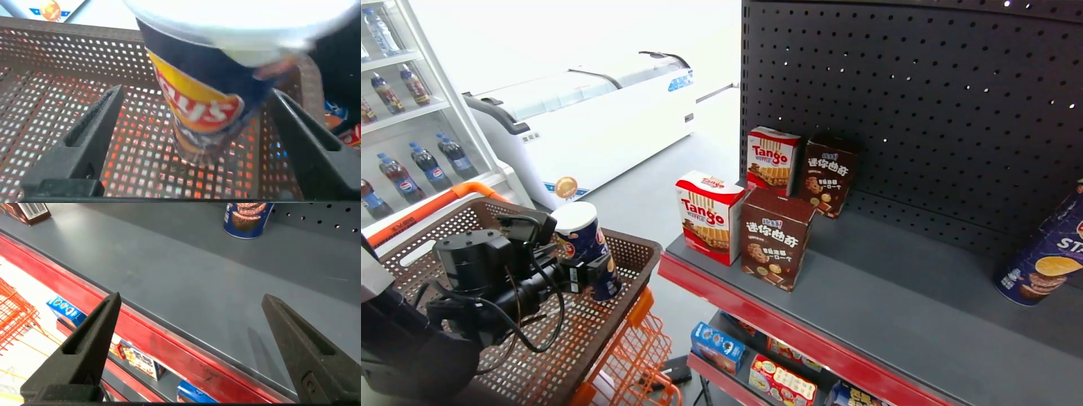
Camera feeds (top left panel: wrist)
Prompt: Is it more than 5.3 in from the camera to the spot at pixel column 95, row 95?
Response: Yes.

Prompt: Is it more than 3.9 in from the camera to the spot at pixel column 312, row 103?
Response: Yes.

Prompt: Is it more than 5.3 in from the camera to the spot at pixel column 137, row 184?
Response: Yes.

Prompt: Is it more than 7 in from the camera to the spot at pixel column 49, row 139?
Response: Yes.

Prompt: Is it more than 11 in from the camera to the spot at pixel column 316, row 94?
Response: No.

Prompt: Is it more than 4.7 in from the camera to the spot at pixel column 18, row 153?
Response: Yes.

